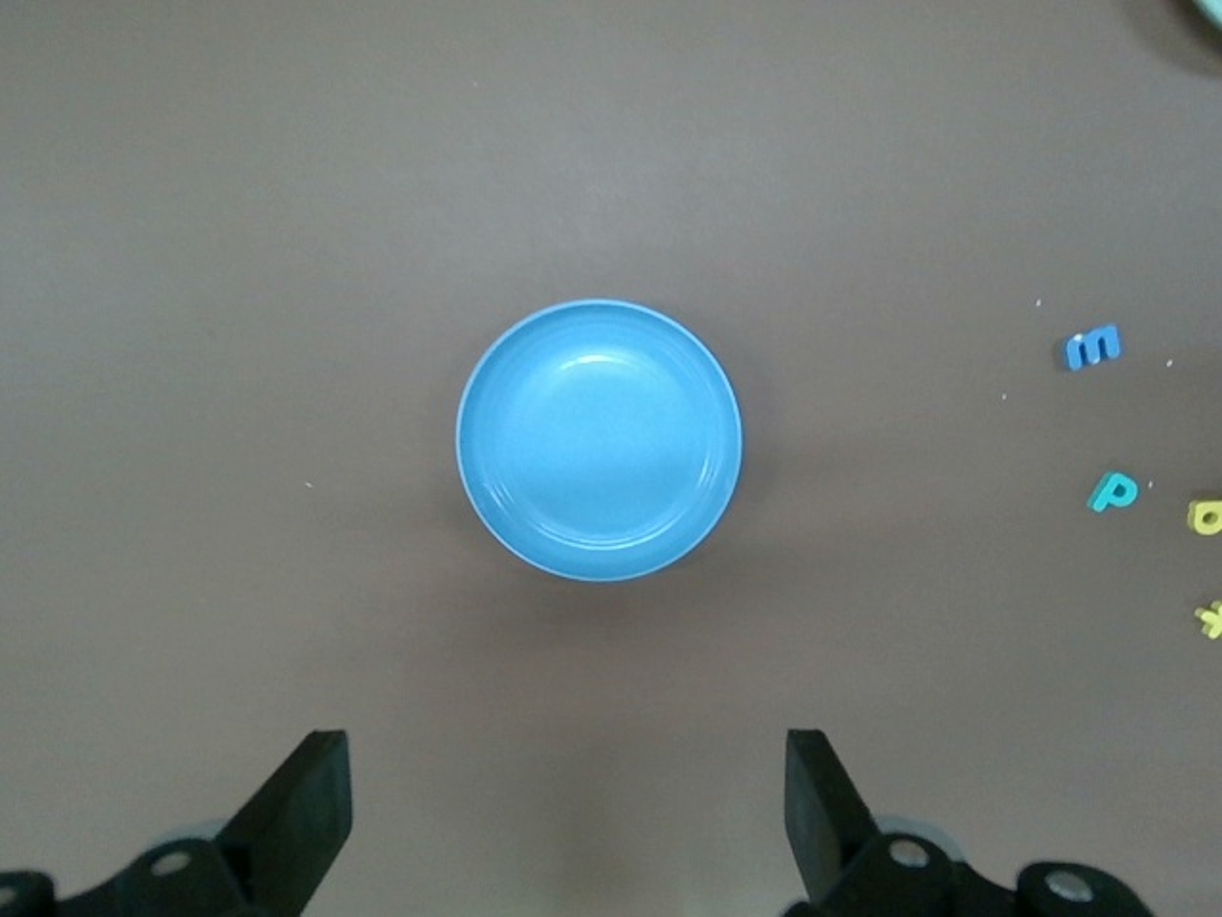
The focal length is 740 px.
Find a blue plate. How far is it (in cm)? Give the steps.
Pixel: (600, 428)
Endpoints: (457, 440), (741, 440)
Size in pixels = 741 - 457 = 284 px
Real size: about 19.6 cm
Depth = focal length * real size / size in pixels = 740 * 19.6 / 284 = 51.1 cm
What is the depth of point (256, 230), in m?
0.50
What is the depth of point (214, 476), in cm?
53.8
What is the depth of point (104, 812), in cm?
59.4
